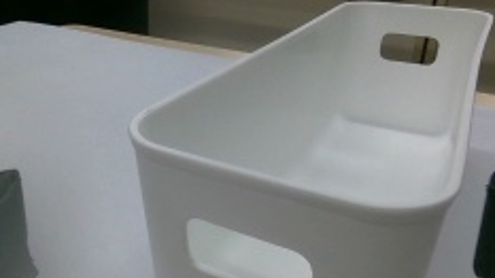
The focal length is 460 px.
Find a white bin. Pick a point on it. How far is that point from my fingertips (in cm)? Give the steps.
Where the fingertips would meet: pixel (244, 180), depth ≈ 11.2 cm
White bin: pixel (300, 155), depth ≈ 31.4 cm
Forward = object depth - fingertip depth = 31.4 - 11.2 = 20.2 cm
Right of the fingertips ≈ 5.4 cm
Down from the fingertips ≈ -0.5 cm
Distance = √(forward² + right² + down²) = √(20.2² + 5.4² + (-0.5)²) = 20.9 cm
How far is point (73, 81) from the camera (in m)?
0.47
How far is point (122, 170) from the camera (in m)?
0.32
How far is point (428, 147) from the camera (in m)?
0.34
